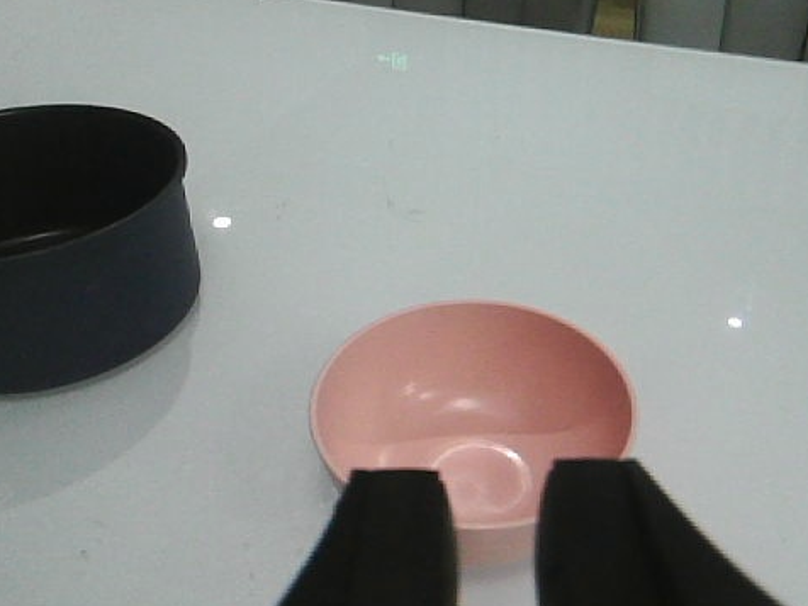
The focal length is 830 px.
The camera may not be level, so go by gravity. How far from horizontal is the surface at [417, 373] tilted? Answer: 63°
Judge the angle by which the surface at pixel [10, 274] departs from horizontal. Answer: 79°
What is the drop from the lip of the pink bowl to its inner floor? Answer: 53 millimeters
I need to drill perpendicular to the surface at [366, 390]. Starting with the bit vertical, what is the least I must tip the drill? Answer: 64°
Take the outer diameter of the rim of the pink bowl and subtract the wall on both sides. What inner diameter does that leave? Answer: 123 millimeters
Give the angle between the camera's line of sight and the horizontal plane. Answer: 37°
